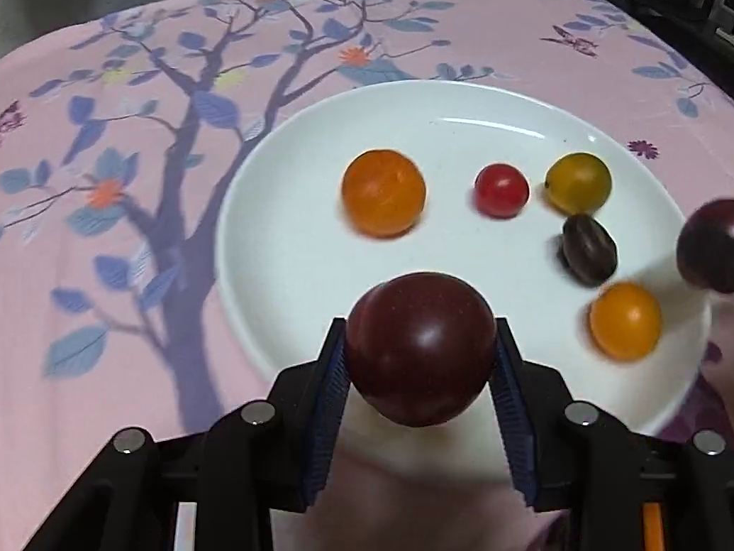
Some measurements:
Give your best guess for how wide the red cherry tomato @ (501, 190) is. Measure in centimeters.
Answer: 3.2 cm.
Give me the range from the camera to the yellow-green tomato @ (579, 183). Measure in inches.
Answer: 9.3 in.
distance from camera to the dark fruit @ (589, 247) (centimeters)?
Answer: 20.7 cm.
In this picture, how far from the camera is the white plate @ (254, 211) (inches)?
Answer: 8.1 in.
